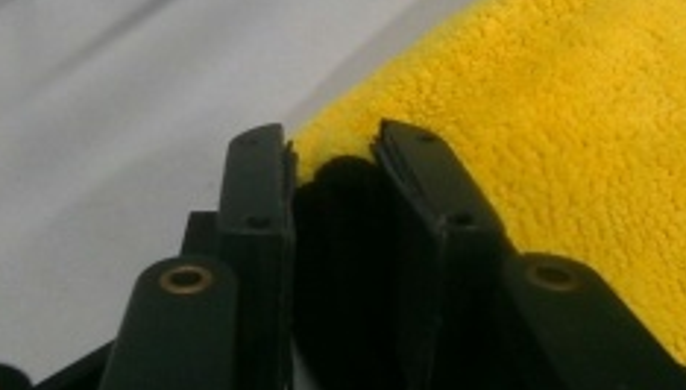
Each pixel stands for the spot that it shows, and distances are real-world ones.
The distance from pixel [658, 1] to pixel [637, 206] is 5.1 cm.
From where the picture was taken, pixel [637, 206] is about 10.7 cm away.
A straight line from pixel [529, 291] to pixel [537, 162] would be 4.3 cm long.
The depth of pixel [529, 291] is 6.7 cm.
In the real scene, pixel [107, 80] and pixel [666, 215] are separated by 9.8 cm, point to point.
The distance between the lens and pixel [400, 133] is 9.3 cm.
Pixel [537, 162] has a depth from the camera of 10.6 cm.
